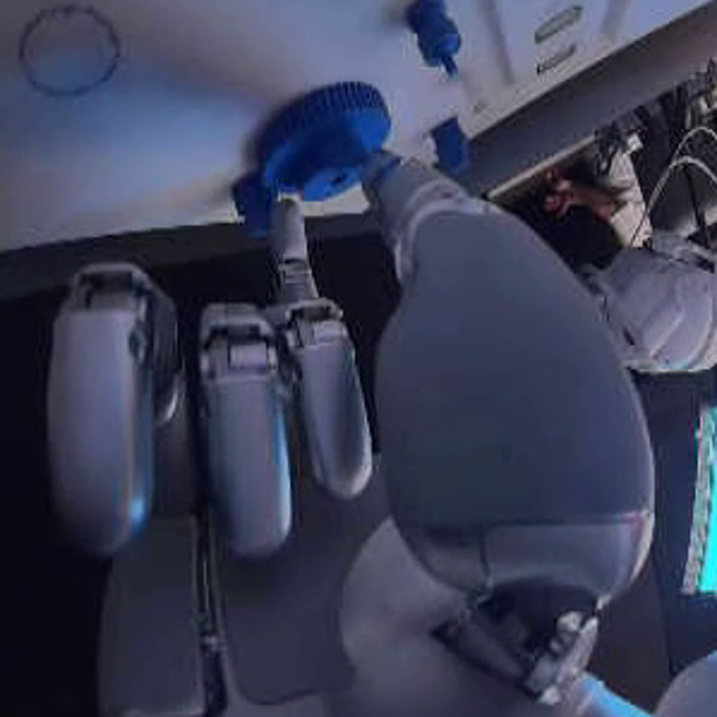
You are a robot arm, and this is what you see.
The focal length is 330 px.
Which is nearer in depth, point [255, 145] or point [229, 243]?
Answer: point [255, 145]
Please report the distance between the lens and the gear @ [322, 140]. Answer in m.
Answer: about 0.115 m
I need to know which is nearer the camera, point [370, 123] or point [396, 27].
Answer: point [396, 27]
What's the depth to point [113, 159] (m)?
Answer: about 0.081 m
